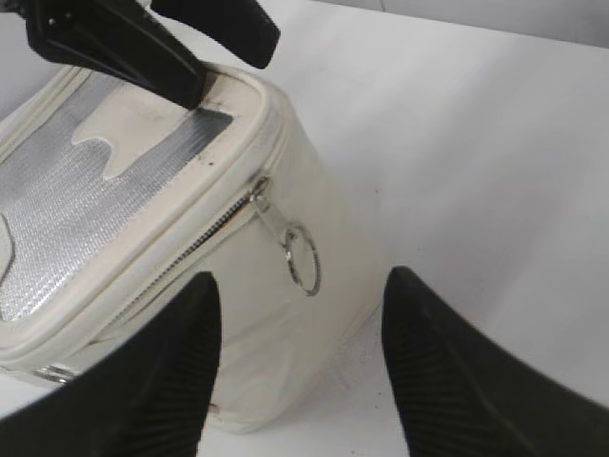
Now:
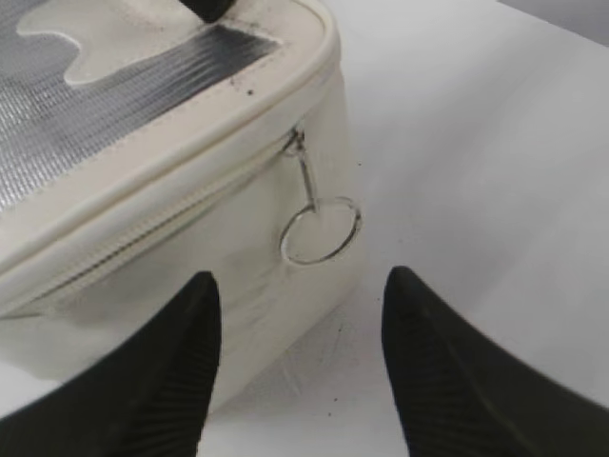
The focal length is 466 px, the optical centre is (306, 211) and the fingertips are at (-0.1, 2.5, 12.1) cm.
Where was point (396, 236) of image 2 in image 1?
[414, 246]
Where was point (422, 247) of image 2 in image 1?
[439, 251]
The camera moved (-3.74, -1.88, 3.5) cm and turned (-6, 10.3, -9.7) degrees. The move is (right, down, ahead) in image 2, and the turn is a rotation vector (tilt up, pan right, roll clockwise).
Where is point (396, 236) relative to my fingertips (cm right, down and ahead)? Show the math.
Match in image 1: (414, 246)
Lens distortion: small
Without the rotation = (414, 246) rotated by (6, -10.3, 9.7) degrees = (325, 207)
Disparity in x = 325 - 396 = -71 px
Pixels from centre = 325 - 306 = 19 px
Depth = (focal length * move right - pixels from centre * move ahead) / disparity = (466 * (-3.74) - 19 * 3.5) / (-71) = (-1742.84 - 66.5) / (-71) = -1809.34 / (-71) = 25.5 cm
Right of the camera = (x - centre x) * depth / focal length = (396 - 306) * 25.5 / 466 = 4.9 cm
Down from the camera = (y - centre y) * depth / focal length = (236 - 211) * 25.5 / 466 = 1.4 cm
Offset = (right, down, depth) - fingertips = (4.9, 1.4, 25.5) - (-0.1, 2.5, 12.1) = (5.0, -1.1, 13.4) cm
Between the fingers? no
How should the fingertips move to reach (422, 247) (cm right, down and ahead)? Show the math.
Match in image 1: (439, 251)
Lens distortion: small
Without the rotation = (439, 251) rotated by (6, -10.3, 9.7) degrees = (348, 216)
Disparity in x = 348 - 422 = -74 px
Pixels from centre = 348 - 306 = 42 px
Depth = (focal length * move right - pixels from centre * move ahead) / disparity = (466 * (-3.74) - 42 * 3.5) / (-74) = (-1742.84 - 147) / (-74) = -1889.84 / (-74) = 25.5 cm
Right of the camera = (x - centre x) * depth / focal length = (422 - 306) * 25.5 / 466 = 6.3 cm
Down from the camera = (y - centre y) * depth / focal length = (247 - 211) * 25.5 / 466 = 2.0 cm
Offset = (right, down, depth) - fingertips = (6.3, 2.0, 25.5) - (-0.1, 2.5, 12.1) = (6.4, -0.5, 13.4) cm
Between the fingers? no
